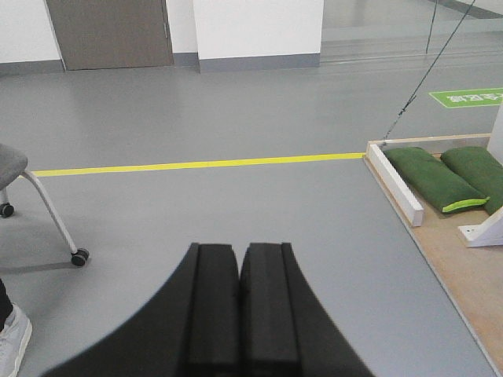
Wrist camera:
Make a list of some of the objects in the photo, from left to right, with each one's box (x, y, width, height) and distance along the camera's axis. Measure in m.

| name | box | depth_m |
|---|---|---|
| brown door | [46, 0, 126, 70] | 3.212 |
| wooden platform | [367, 161, 136, 214] | 1.217 |
| green sandbag | [384, 147, 103, 67] | 1.466 |
| green sandbag | [441, 147, 62, 67] | 1.608 |

